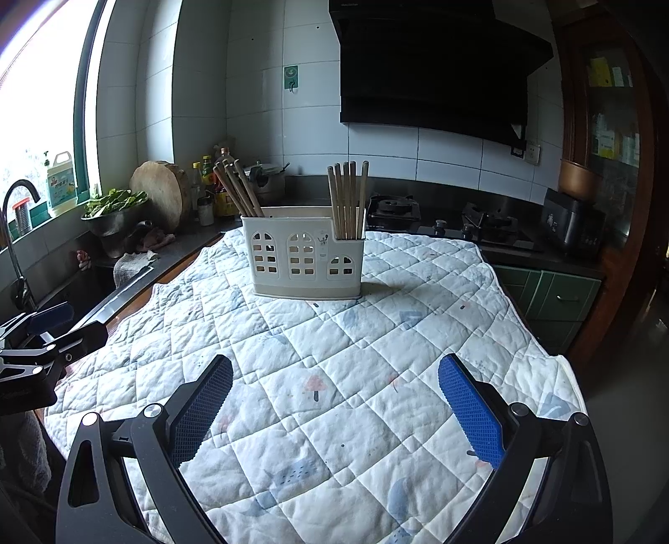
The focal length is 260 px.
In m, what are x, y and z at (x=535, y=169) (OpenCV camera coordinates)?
(1.043, -0.597, 0.920)

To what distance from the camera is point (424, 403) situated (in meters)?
0.254

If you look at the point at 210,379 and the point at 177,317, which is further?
the point at 177,317

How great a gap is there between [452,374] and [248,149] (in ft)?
4.596

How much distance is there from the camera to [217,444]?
0.206 metres

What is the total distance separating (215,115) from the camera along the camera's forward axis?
98.0 centimetres

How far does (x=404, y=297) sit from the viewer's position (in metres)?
0.439

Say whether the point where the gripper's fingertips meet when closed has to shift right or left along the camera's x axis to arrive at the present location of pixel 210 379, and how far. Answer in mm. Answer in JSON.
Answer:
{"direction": "left", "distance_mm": 45}

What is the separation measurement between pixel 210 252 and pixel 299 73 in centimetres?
100.4

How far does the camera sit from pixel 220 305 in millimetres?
413

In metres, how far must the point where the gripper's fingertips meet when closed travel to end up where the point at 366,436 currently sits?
0.151

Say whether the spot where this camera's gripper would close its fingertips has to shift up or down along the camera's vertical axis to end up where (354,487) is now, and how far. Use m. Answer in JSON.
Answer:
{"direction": "down", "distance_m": 0.142}

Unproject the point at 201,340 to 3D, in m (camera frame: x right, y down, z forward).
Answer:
(-0.194, 0.081, 0.338)

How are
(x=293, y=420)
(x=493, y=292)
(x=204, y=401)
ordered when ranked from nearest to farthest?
(x=204, y=401), (x=293, y=420), (x=493, y=292)

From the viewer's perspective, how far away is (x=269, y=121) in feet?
3.532

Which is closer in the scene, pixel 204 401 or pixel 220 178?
pixel 204 401

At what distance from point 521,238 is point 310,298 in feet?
2.906

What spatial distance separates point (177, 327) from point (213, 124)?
1.124m

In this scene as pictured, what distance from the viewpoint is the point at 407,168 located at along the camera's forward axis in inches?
43.26

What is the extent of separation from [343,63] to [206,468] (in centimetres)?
131.3

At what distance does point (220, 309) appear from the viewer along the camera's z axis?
40.6cm

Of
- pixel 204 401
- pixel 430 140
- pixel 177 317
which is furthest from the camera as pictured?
pixel 430 140

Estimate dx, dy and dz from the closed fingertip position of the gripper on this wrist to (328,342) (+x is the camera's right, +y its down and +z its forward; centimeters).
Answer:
(-0.8, 4.1, 21.4)

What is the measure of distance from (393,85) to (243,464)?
1259 mm

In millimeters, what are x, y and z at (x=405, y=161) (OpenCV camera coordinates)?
(342, -581, 1083)

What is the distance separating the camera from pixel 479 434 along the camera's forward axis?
0.062 metres

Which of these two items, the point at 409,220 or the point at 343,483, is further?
the point at 409,220
